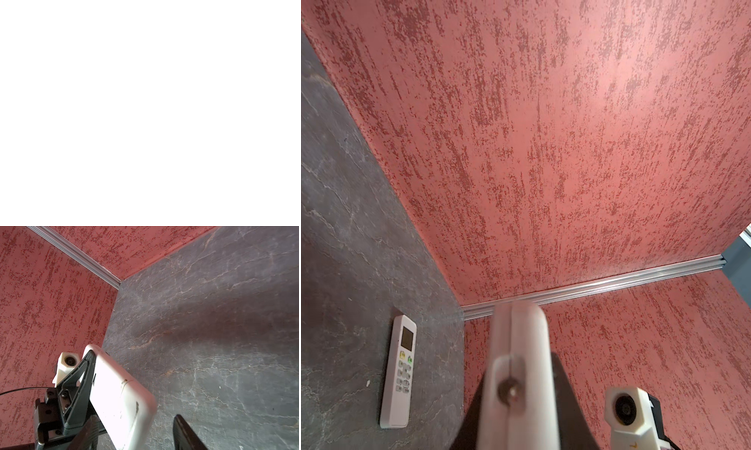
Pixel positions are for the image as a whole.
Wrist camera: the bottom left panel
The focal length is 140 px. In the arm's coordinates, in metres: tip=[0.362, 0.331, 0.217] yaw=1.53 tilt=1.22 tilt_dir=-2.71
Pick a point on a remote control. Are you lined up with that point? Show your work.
Remote control: pixel (120, 405)
Spot straight below the gripper: (146, 423)
Error right in the image ~ -0.025 m
Error up in the image ~ 0.014 m
Image right, in the arm's axes = (cos(yaw), sin(yaw)) = (cos(1.53), sin(1.53)) = (0.041, 0.999)
Image up, in the arm's axes = (-sin(yaw), cos(yaw)) = (-0.999, 0.041)
Move = error right * image right + error up * image up = -0.025 * (0.041, 0.999) + 0.014 * (-0.999, 0.041) = (-0.015, -0.024) m
Target = tip + move = (0.362, 0.331) + (-0.015, -0.024) = (0.347, 0.307) m
Length of the move = sqrt((-0.015)**2 + (-0.024)**2) = 0.028 m
Lined up (within 0.02 m)? 0.028 >= 0.02, so no
